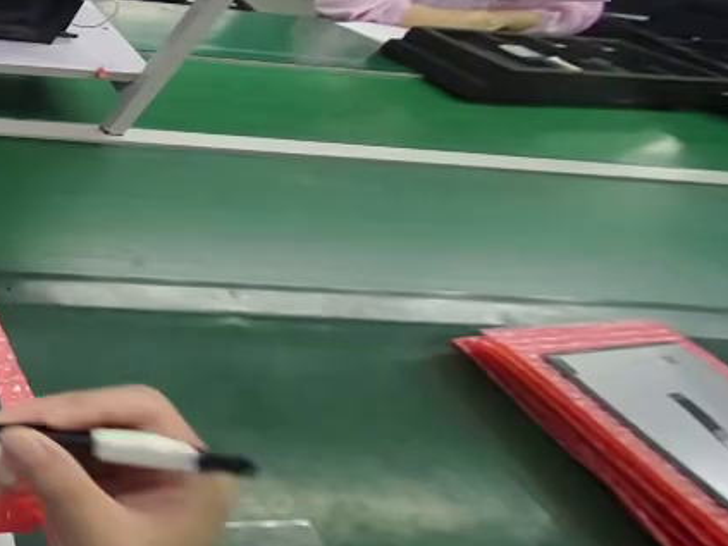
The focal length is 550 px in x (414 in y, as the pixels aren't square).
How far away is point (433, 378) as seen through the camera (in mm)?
734

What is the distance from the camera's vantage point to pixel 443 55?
1.444 m

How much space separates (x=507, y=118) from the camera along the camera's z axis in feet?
5.482

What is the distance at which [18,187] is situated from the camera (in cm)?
70.1

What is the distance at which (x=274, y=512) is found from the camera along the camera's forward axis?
0.512 m

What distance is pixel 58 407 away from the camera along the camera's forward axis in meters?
0.227

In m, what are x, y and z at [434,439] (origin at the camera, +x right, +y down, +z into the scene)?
(0.057, 0.180, 0.673)

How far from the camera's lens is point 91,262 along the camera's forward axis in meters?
0.575

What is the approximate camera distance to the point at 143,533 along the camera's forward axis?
0.220 meters

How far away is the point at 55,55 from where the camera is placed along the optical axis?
0.665 metres
